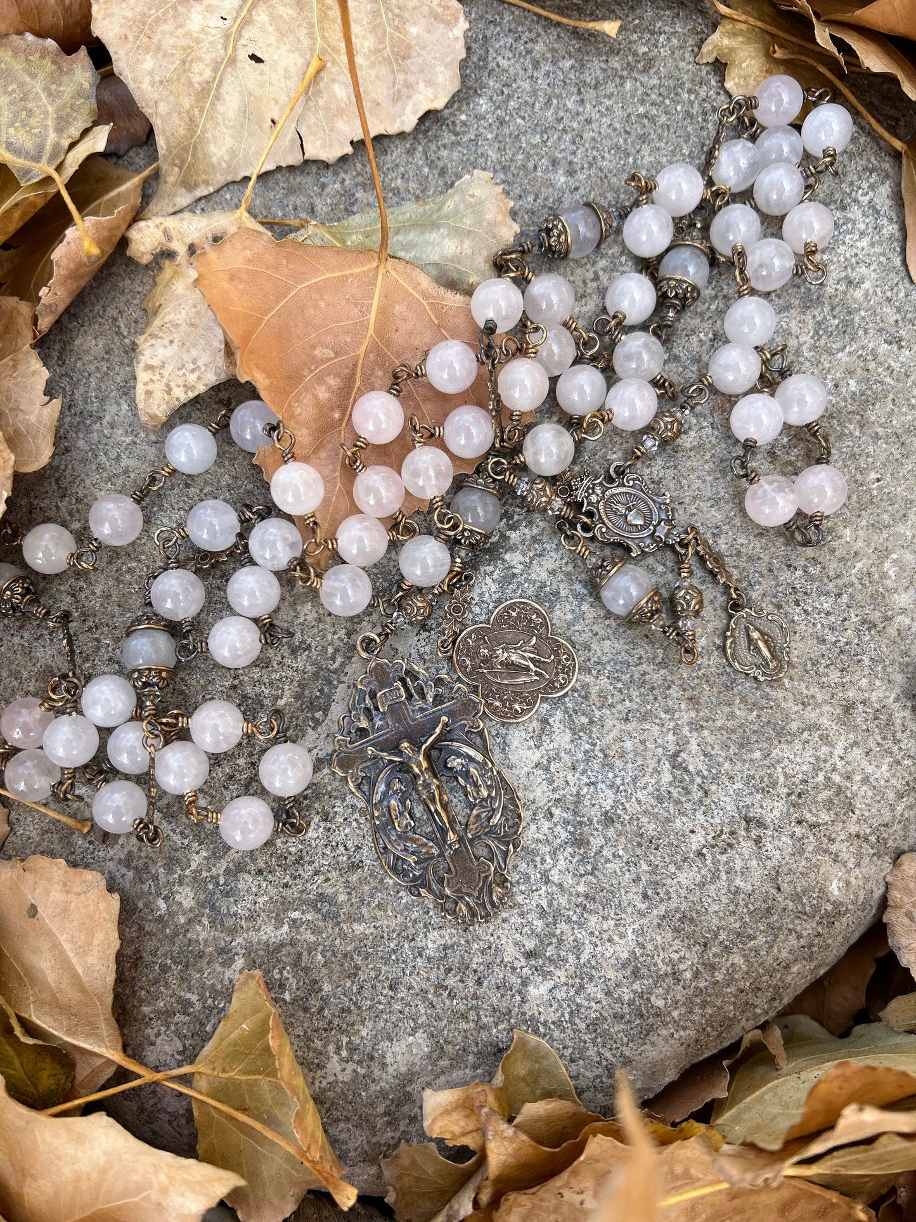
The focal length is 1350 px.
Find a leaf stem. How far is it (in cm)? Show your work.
Location: (281, 123)
Edges: (238, 209), (319, 55)
Size in pixels = √((319 - 238)² + (209 - 55)²) = 174 px
Actual size ≈ 3.2 cm
Depth = focal length · actual size / size in pixels = 1350 · 3.2 / 174 = 24.8 cm
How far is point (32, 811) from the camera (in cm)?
25.5
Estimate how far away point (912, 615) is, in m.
0.259
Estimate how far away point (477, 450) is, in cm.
25.1
